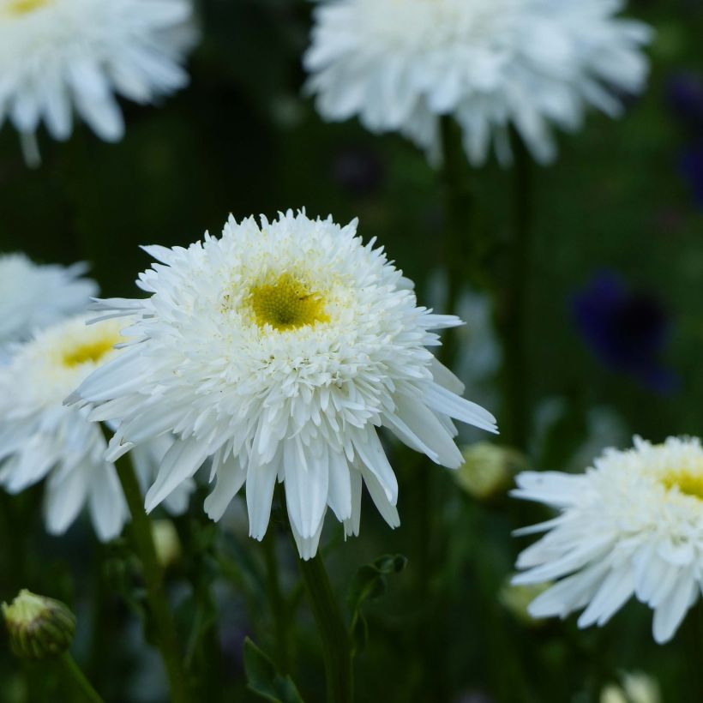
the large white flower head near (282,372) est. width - 0.079 m
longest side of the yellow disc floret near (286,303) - 0.016 m
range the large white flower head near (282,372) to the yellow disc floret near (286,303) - 0.022 m
